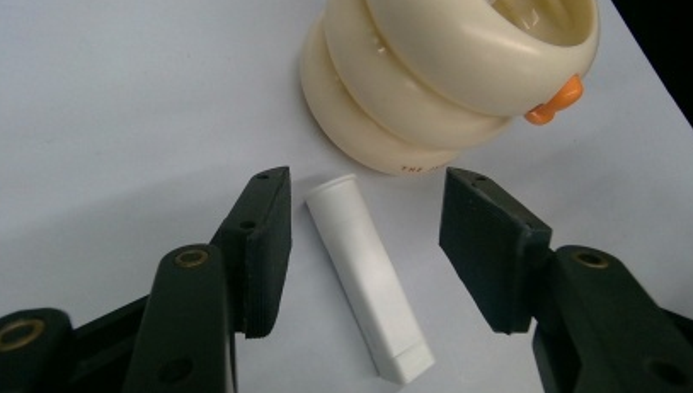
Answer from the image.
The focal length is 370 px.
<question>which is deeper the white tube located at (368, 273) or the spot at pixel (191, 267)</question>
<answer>Given the white tube located at (368, 273) and the spot at pixel (191, 267), the farther one from the lens is the white tube located at (368, 273).</answer>
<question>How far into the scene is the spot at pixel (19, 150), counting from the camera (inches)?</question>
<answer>Seen from the camera, the spot at pixel (19, 150) lies at a depth of 5.1 inches.</answer>
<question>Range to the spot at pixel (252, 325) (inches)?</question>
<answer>The photo places the spot at pixel (252, 325) at a depth of 3.1 inches.</answer>
